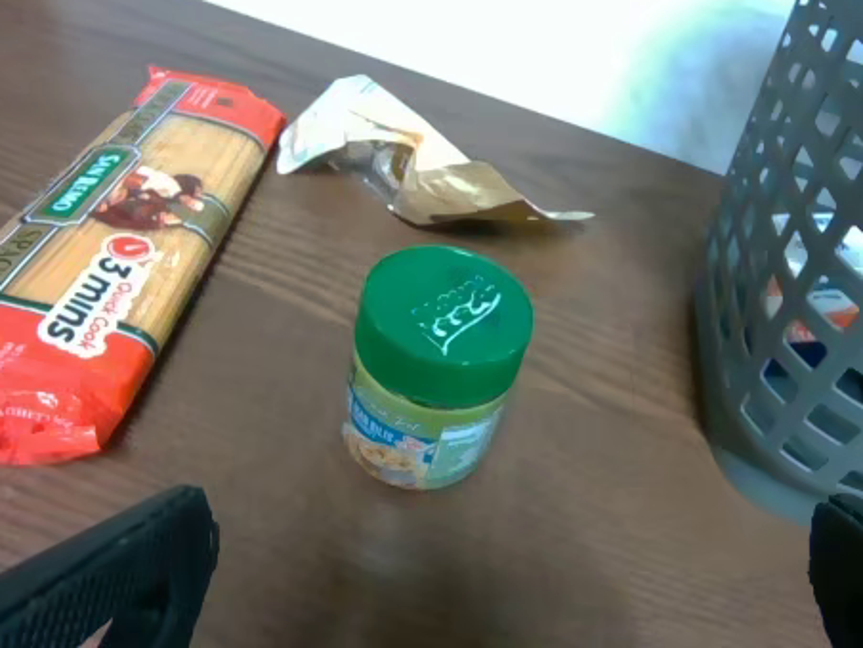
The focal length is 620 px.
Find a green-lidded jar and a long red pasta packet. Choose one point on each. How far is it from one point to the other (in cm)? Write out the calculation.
Green-lidded jar: at (445, 310), depth ≈ 22.8 cm
Long red pasta packet: at (31, 345), depth ≈ 23.3 cm
Gap across the image ≈ 15.9 cm
Depth gap = 23.3 − 22.8 = 0.5 cm
Distance = √(gap across the image² + depth gap²) = √(15.9² + 0.5²) = 15.9 cm
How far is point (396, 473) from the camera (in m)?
0.252
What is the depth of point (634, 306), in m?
0.409
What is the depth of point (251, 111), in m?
0.413
